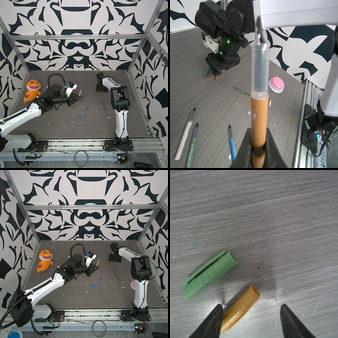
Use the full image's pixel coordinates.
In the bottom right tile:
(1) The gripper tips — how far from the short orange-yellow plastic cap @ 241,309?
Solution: Roughly 1.0 cm.
